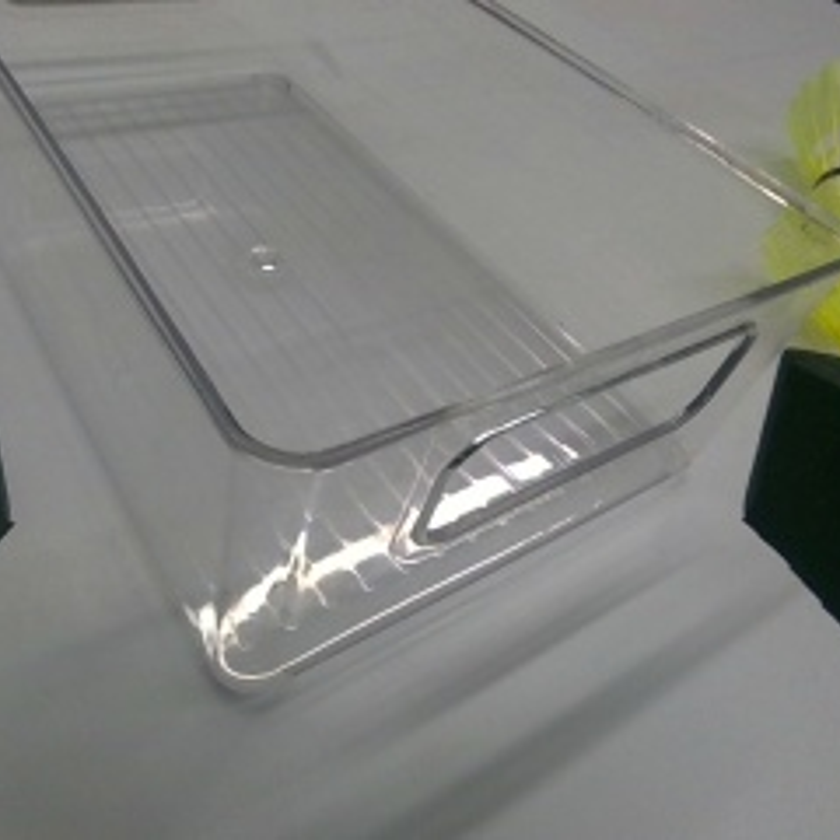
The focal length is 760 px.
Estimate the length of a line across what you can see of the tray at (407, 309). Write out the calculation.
Real span ~ 17.1 cm
Opposite edges: (53, 362), (606, 76)
Span in the image = sqrt((606 - 53)**2 + (362 - 76)**2) = 623 px
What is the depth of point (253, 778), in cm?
14.3
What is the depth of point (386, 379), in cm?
22.5
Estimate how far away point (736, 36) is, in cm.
52.1
